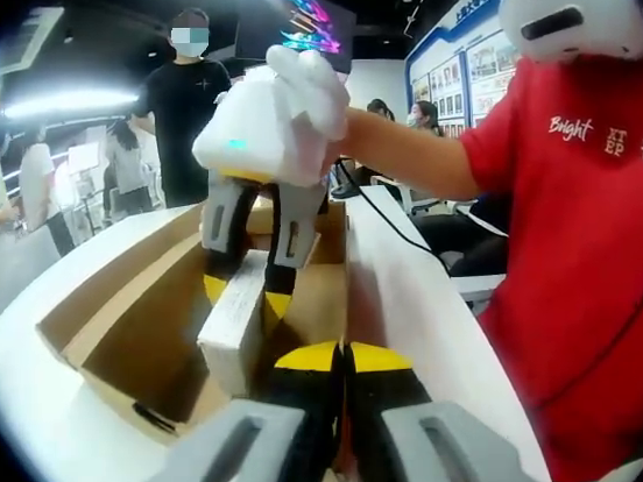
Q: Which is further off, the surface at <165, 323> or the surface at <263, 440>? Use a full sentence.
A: For the surface at <165, 323> versus the surface at <263, 440>, the deeper object is the surface at <165, 323>.
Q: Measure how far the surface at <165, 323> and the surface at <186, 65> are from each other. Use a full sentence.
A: The surface at <186, 65> lies at a distance from the surface at <165, 323> of about 97.4 cm.
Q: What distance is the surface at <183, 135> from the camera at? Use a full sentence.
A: Along the camera's viewing axis, the surface at <183, 135> is 77.4 cm out.
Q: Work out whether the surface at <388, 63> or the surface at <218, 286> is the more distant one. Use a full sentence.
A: Out of the surface at <388, 63> and the surface at <218, 286>, the one further from the camera is the surface at <388, 63>.
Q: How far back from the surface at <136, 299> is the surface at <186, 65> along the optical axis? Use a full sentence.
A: The depth of the surface at <186, 65> exceeds that of the surface at <136, 299> by 51.7 cm.
